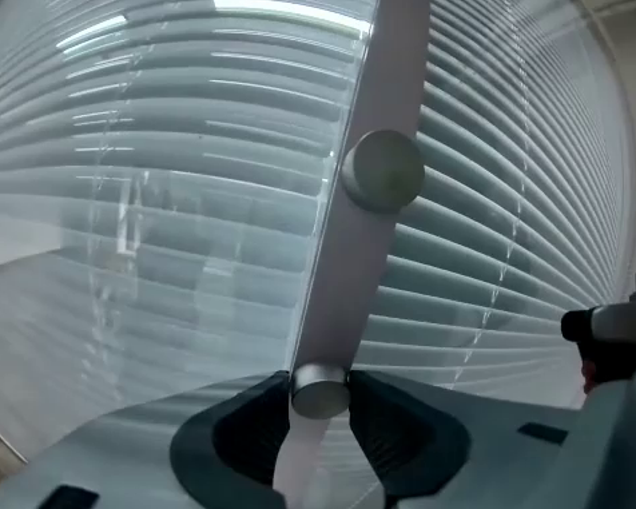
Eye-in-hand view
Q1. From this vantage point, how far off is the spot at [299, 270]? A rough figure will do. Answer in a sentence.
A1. The spot at [299, 270] appears at a camera distance of 137 millimeters.

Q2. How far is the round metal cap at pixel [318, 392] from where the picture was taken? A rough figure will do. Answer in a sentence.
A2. The camera's distance to the round metal cap at pixel [318, 392] comes out to 86 millimeters.

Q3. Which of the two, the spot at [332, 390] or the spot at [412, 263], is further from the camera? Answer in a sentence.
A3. Between the spot at [332, 390] and the spot at [412, 263], the more distant from the lens is the spot at [412, 263].

